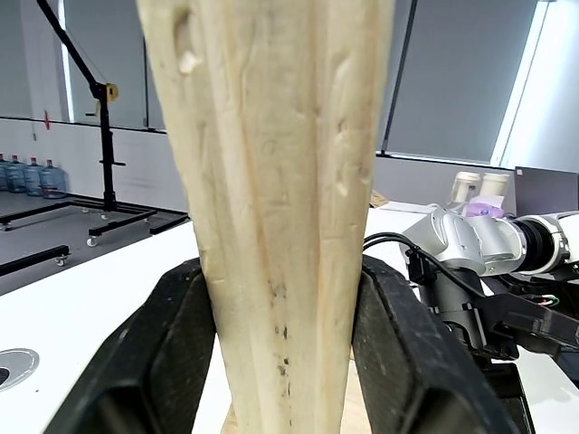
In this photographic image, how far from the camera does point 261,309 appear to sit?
0.073m

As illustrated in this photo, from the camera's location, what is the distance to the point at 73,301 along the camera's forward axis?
0.336 meters

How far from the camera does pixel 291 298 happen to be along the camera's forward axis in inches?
2.79

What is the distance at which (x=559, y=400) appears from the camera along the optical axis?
0.285 metres

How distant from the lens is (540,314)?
0.184m

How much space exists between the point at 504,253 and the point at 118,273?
0.489 metres

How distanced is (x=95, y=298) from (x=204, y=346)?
1.167 feet

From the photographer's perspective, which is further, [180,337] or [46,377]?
[46,377]

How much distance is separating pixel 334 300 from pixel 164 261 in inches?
17.69

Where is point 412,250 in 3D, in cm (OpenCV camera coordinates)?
(11.9, 1.3, 26.4)

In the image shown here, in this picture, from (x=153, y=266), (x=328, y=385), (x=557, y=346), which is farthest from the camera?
(x=153, y=266)

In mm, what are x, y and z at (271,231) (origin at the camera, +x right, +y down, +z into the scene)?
(-4, -1, 63)

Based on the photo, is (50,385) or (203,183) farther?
(50,385)

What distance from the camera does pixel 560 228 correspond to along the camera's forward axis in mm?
292

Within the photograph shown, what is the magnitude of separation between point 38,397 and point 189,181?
279mm

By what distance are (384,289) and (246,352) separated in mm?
44

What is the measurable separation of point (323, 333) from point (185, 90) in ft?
0.219

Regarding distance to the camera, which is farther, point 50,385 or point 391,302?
point 50,385

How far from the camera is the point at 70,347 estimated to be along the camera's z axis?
271 millimetres

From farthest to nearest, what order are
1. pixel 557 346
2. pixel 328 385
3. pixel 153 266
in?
pixel 153 266
pixel 557 346
pixel 328 385

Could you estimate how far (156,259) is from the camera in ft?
1.526

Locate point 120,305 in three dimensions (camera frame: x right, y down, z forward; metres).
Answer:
(-0.209, 0.084, 0.342)

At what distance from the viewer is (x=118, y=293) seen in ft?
1.195
